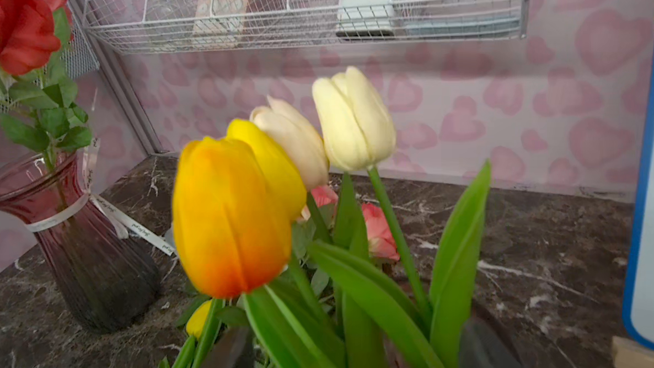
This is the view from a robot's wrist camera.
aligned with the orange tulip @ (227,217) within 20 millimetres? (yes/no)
No
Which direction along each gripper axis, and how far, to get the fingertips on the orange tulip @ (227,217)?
Left by 34 millimetres, then up by 24 millimetres, then forward by 18 millimetres
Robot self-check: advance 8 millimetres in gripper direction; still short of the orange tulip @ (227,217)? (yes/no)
Yes
